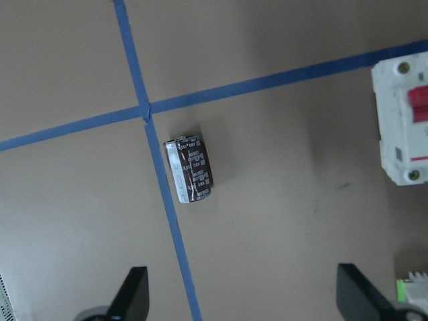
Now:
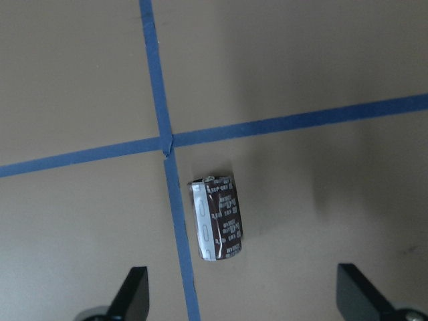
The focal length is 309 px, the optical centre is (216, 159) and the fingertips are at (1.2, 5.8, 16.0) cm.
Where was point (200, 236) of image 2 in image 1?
[176, 185]
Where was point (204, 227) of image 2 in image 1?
[178, 177]
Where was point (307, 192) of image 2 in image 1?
[262, 145]
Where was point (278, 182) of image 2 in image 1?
[238, 138]
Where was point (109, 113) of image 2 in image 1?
[94, 88]
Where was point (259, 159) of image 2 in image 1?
[222, 119]
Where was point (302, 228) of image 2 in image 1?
[260, 174]
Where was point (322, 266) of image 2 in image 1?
[277, 203]
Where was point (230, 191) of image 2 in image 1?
[197, 147]
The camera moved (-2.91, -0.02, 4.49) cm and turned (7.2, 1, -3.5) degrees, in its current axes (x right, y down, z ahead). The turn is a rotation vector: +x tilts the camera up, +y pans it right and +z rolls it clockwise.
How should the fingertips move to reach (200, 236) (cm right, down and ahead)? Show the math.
Match in image 1: (176, 185)
Lens distortion: small
Without the rotation = (176, 185) rotated by (-7.2, -1, 3.5) degrees = (167, 222)
Disparity in x = 167 − 200 = -33 px
Pixels from centre = 167 − 216 = -49 px
Depth = (focal length × move right − pixels from centre × move ahead) / disparity = (309 × (-2.91) − (-49) × 4.49) / (-33) = (-899.19 − (-220.01)) / (-33) = -679.18 / (-33) = 20.6 cm
Right of the camera = (x − centre x) × depth / focal length = (200 − 216) × 20.6 / 309 = -1.1 cm
Down from the camera = (y − centre y) × depth / focal length = (236 − 159) × 20.6 / 309 = 5.1 cm
From the fingertips = (right, down, depth) − fingertips = (-1.1, 5.1, 20.6) − (1.2, 5.8, 16.0) = (-2.3, -0.7, 4.6) cm
Between the fingers? no
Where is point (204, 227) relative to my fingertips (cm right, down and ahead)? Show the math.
Match in image 1: (178, 177)
Lens distortion: small
Without the rotation = (178, 177) rotated by (-7.2, -1, 3.5) degrees = (170, 214)
Disparity in x = 170 − 204 = -34 px
Pixels from centre = 170 − 216 = -46 px
Depth = (focal length × move right − pixels from centre × move ahead) / disparity = (309 × (-2.91) − (-46) × 4.49) / (-34) = (-899.19 − (-206.54)) / (-34) = -692.65 / (-34) = 20.4 cm
Right of the camera = (x − centre x) × depth / focal length = (204 − 216) × 20.4 / 309 = -0.8 cm
Down from the camera = (y − centre y) × depth / focal length = (227 − 159) × 20.4 / 309 = 4.5 cm
From the fingertips = (right, down, depth) − fingertips = (-0.8, 4.5, 20.4) − (1.2, 5.8, 16.0) = (-2.0, -1.3, 4.4) cm
Between the fingers? no
